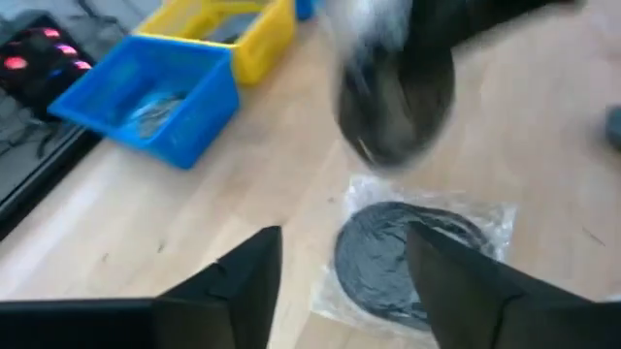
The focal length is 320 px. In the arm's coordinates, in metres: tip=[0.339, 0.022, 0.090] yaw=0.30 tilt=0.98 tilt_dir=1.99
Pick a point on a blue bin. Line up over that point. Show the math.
Blue bin: pixel (151, 67)
Going straight down, the gripper lands at: (360, 302)
Offset right in the image ≈ -0.210 m
Offset up in the image ≈ 0.260 m
Image right, in the arm's axes = (cos(yaw), sin(yaw)) = (cos(0.30), sin(0.30)) = (0.955, 0.296)
Image up, in the arm's axes = (-sin(yaw), cos(yaw)) = (-0.296, 0.955)
Move = offset right × image right + offset up × image up = -0.210 × (0.955, 0.296) + 0.260 × (-0.296, 0.955) = (-0.278, 0.186) m
Target = tip + move = (0.339, 0.022) + (-0.278, 0.186) = (0.061, 0.208) m
Length of the move = √((-0.278)² + 0.186²) = 0.334 m
Already lined up (within 0.02 m)? 0.334 ≥ 0.02, so no
